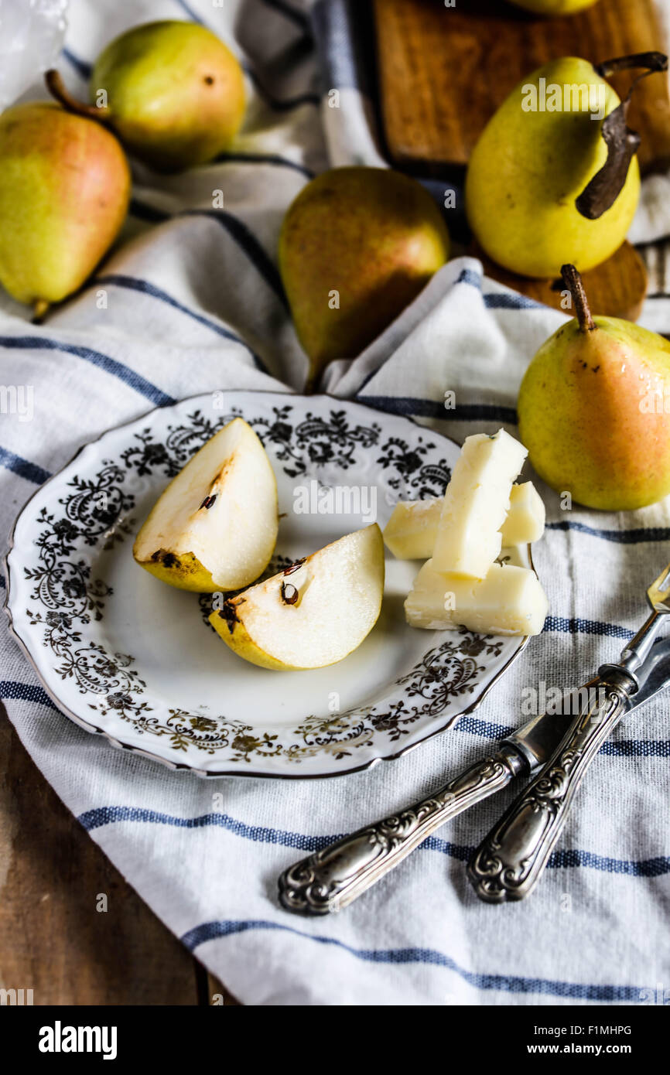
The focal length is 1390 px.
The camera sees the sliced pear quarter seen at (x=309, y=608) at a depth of 450 millimeters.
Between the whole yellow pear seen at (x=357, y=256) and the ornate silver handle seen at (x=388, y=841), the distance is 259 millimeters.
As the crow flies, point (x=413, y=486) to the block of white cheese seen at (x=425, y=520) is 40 millimeters.
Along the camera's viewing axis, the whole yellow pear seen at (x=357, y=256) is 567 millimeters out.
